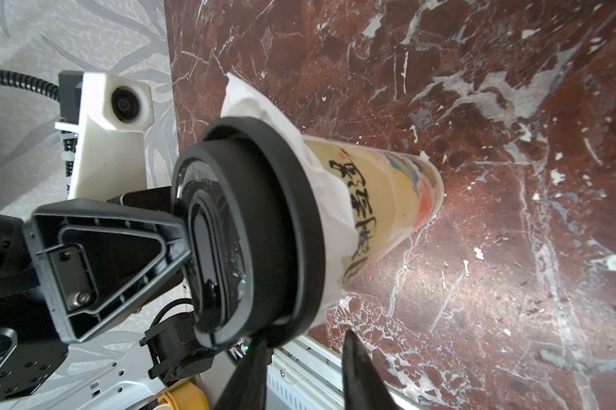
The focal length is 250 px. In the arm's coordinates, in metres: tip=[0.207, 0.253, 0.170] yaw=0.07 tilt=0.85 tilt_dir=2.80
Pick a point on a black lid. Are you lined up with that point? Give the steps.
Black lid: pixel (243, 198)
Where the gripper would land if lowered vertically: (447, 240)
Offset right in the picture ≈ -0.005 m
Offset up in the picture ≈ 0.053 m
Picture right, in the arm's axes = (cos(yaw), sin(yaw)) = (cos(0.07), sin(0.07)) = (0.998, 0.070)
Picture up, in the arm's axes = (-sin(yaw), cos(yaw)) = (-0.070, 0.998)
Move = offset right × picture right + offset up × picture up = -0.005 × (0.998, 0.070) + 0.053 × (-0.070, 0.998) = (-0.009, 0.053) m
New position = tip + move = (0.207, 0.253) + (-0.009, 0.053) = (0.198, 0.306) m
Distance to move = √((-0.009)² + 0.053²) = 0.054 m
Lined up (within 0.02 m)? 0.054 ≥ 0.02, so no
